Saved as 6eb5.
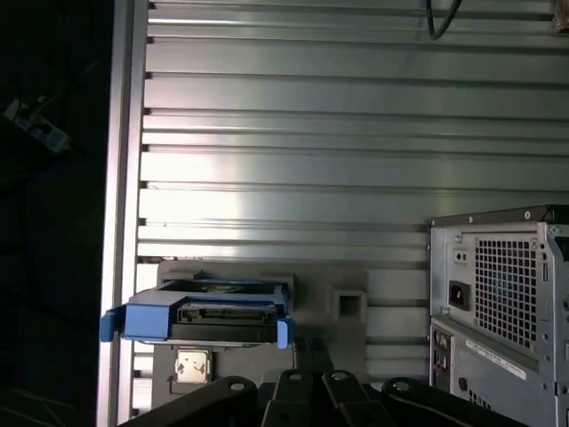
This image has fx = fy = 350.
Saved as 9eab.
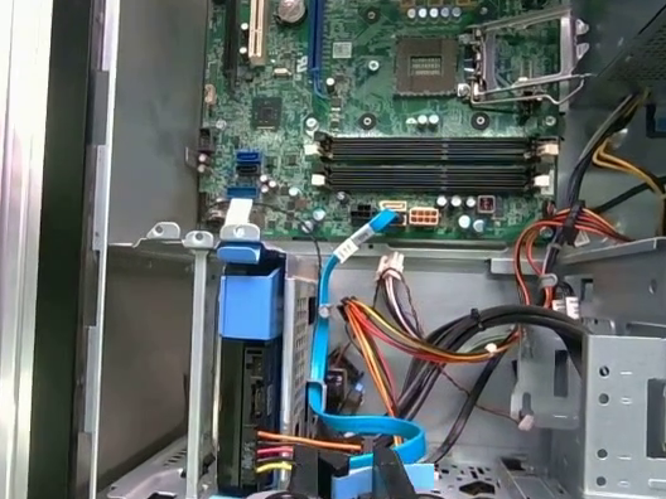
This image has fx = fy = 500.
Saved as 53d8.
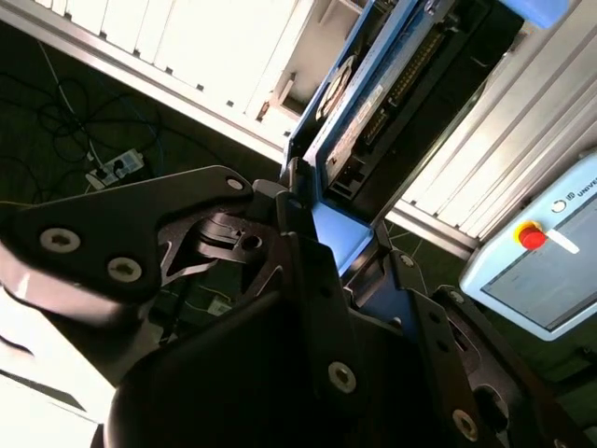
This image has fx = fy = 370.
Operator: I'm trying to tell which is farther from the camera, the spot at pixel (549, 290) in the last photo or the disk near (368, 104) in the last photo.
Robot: That's the spot at pixel (549, 290) in the last photo.
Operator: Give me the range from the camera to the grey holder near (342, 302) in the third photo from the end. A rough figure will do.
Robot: Close to 0.35 m.
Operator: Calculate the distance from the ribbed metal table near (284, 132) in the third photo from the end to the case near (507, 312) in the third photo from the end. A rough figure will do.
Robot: About 0.26 m.
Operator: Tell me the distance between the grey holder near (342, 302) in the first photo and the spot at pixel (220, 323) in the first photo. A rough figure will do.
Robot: Roughly 0.16 m.
